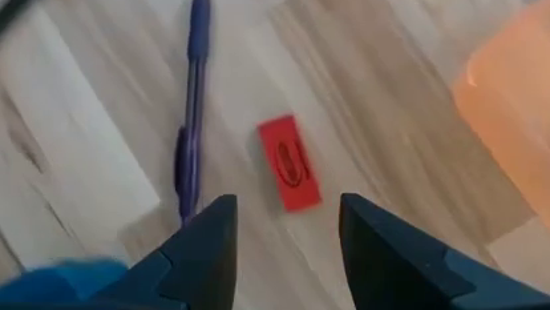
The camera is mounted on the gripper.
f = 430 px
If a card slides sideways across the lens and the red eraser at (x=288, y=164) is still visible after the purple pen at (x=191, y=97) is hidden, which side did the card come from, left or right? left
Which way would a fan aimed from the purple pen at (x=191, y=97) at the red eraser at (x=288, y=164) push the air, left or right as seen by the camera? right
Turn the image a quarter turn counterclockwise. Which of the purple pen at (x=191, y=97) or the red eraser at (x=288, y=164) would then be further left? the purple pen
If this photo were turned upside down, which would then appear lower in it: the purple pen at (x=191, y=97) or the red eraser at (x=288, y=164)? the purple pen
